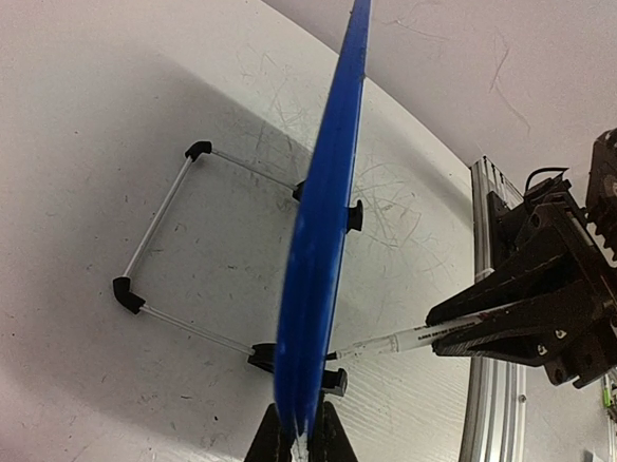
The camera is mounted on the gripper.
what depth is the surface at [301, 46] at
Estimated at 53.2 centimetres.
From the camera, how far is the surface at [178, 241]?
I'd say 25.1 centimetres.
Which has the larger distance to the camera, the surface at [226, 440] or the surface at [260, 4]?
The more distant is the surface at [260, 4].
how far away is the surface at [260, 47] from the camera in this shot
Close to 46.0 centimetres.
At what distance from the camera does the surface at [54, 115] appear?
It's 23.8 centimetres away.
